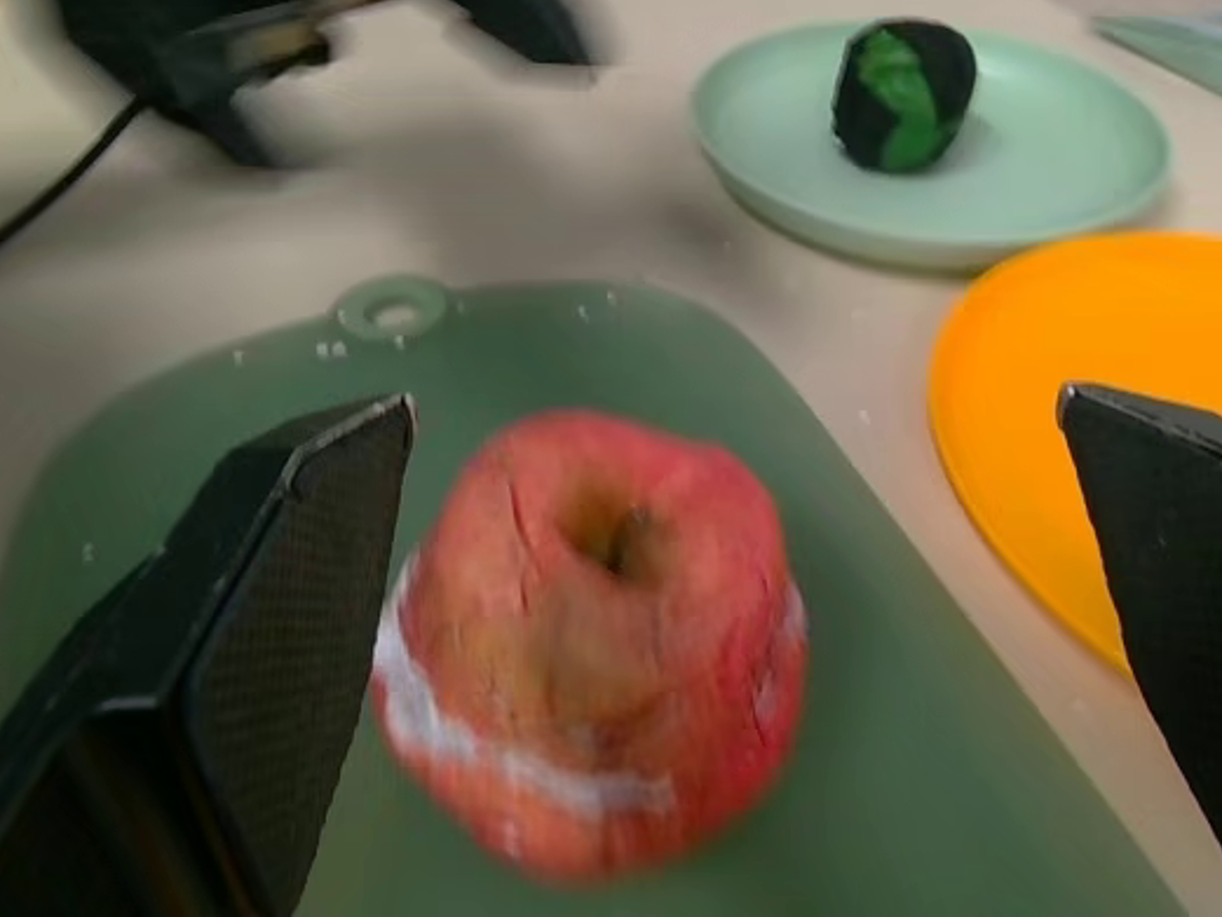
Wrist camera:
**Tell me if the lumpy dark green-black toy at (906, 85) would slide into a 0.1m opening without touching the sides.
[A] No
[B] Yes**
[B] Yes

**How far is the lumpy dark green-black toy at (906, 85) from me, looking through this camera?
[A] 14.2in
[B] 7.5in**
[A] 14.2in

